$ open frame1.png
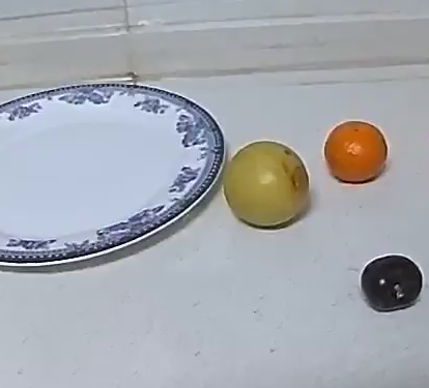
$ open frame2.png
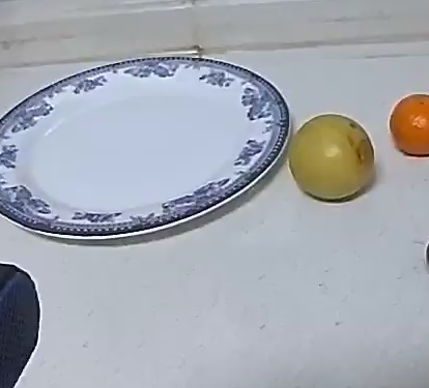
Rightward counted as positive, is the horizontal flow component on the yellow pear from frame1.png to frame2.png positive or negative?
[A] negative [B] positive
B
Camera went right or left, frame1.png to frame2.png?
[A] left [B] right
A
